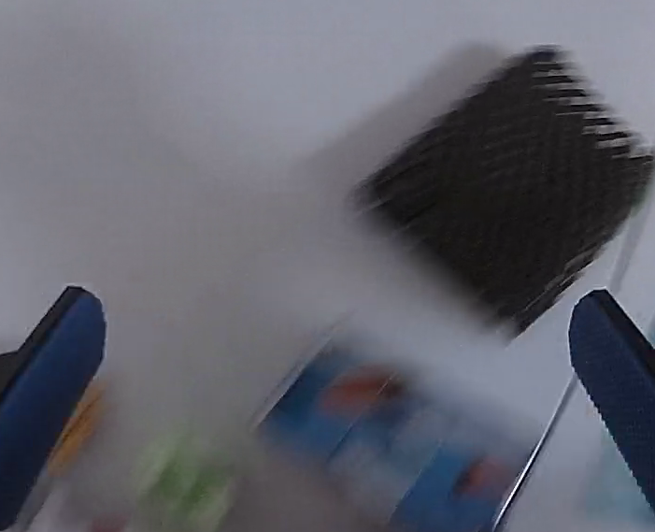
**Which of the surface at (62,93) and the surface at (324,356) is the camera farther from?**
the surface at (62,93)

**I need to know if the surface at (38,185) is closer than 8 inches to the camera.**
nope

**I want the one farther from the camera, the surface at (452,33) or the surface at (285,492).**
the surface at (452,33)

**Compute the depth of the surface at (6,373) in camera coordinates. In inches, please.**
around 3.3 inches

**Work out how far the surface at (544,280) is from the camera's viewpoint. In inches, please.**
around 9.3 inches

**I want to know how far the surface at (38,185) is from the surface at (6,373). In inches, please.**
around 8.0 inches

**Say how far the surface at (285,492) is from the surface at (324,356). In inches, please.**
around 2.3 inches

